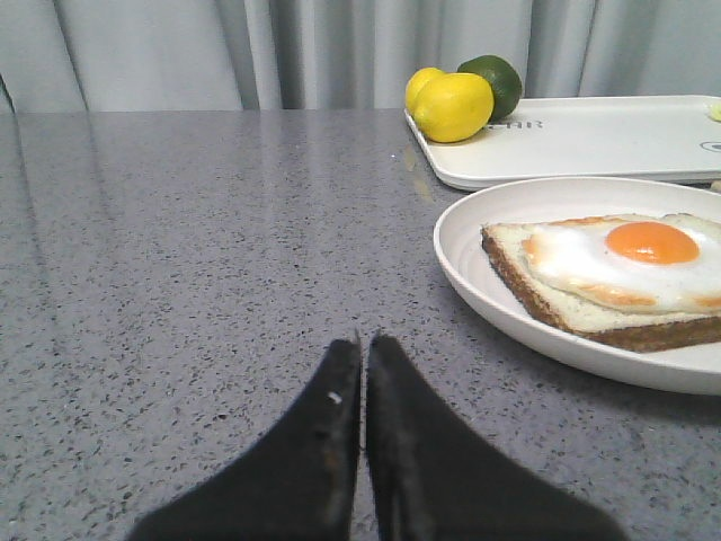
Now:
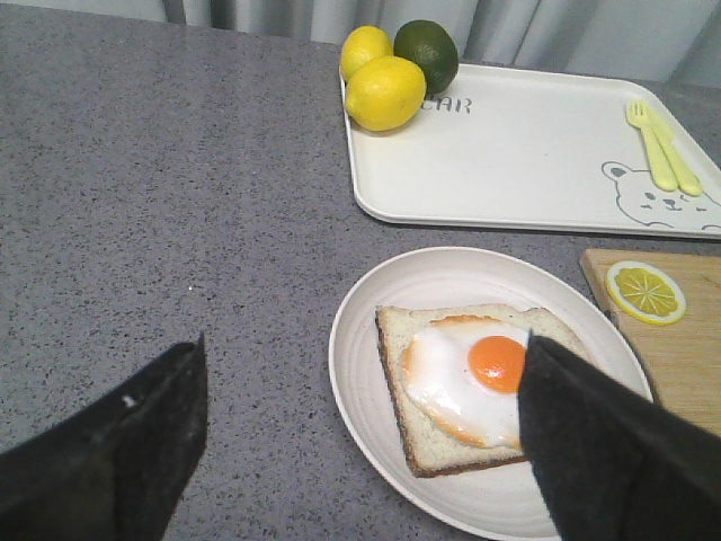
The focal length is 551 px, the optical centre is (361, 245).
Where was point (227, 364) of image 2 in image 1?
[319, 290]
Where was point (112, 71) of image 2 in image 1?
[196, 137]
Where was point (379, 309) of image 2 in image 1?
[484, 227]
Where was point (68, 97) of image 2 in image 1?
[157, 152]
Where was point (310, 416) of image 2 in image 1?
[422, 322]
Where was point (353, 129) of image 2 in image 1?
[425, 144]
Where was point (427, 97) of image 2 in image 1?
[495, 123]
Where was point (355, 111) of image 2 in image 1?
[425, 120]
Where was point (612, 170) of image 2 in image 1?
[713, 146]
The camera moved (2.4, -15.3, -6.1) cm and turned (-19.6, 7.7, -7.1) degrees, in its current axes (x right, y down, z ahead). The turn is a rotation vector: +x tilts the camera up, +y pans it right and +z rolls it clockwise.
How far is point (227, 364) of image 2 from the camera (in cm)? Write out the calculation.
Match in image 1: (319, 290)
Lens distortion: small
Without the rotation = (319, 290) rotated by (19.6, -7.7, 7.1) degrees = (247, 86)
Parallax in y = 86 - 364 = -278 px
Pixels from centre = 86 - 245 = -159 px
Depth = (focal length · move down - pixels from centre · move ahead) / parallax = (551 · (-15.3) - (-159) · (-6.1)) / (-278) = (-8430.3 - 969.9) / (-278) = -9400.2 / (-278) = 33.8 cm
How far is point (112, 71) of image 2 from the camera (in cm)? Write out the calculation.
Match in image 1: (196, 137)
Lens distortion: small
Without the rotation = (196, 137) rotated by (19.6, -7.7, 7.1) degrees = (109, -126)
Parallax in y = -126 - 71 = -197 px
Pixels from centre = -126 - 245 = -371 px
Depth = (focal length · move down - pixels from centre · move ahead) / parallax = (551 · (-15.3) - (-371) · (-6.1)) / (-197) = (-8430.3 - 2263.1) / (-197) = -10693.4 / (-197) = 54.3 cm
